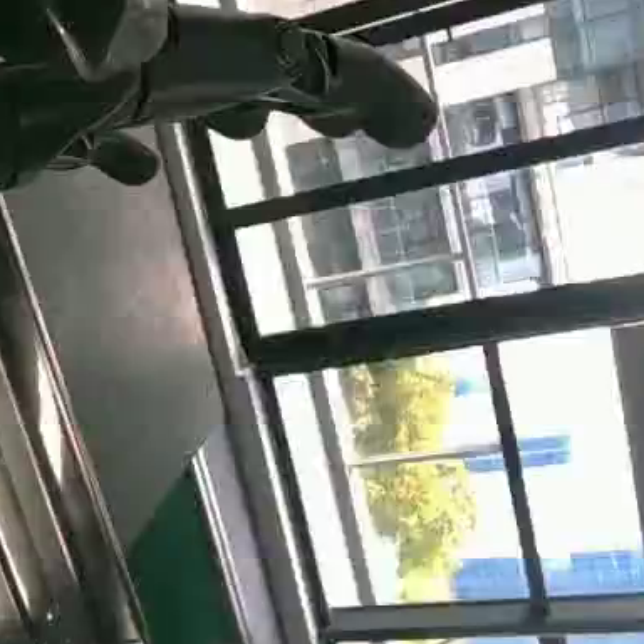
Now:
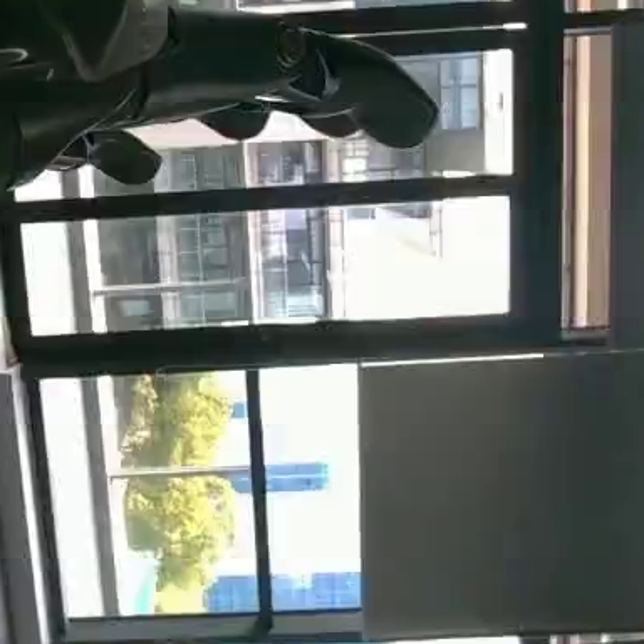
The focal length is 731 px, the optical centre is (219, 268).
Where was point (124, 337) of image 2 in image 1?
[349, 327]
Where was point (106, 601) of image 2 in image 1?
[361, 589]
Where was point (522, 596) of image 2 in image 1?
out of view
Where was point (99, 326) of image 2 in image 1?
[318, 318]
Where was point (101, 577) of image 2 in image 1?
[353, 566]
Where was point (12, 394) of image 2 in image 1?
[250, 394]
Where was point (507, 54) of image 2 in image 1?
out of view
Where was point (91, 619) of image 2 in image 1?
[352, 609]
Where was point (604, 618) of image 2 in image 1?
out of view
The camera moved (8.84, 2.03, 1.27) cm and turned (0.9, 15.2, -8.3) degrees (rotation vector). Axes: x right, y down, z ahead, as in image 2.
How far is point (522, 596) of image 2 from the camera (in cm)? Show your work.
In image 1: out of view, so can't triangulate
Estimated depth ≈ 325.6 cm
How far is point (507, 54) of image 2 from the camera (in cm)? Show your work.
In image 1: out of view, so can't triangulate
Estimated depth ≈ 293.7 cm
